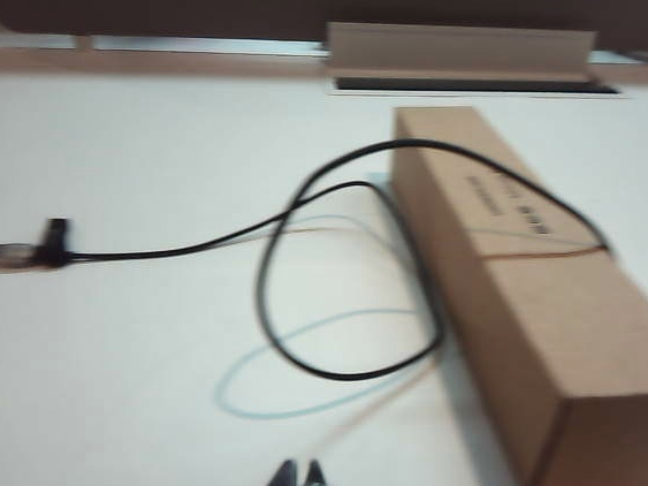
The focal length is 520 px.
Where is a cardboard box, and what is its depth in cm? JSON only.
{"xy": [597, 394], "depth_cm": 18.7}
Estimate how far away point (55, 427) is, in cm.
24.0
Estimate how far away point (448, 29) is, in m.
0.692
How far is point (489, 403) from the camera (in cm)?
25.4
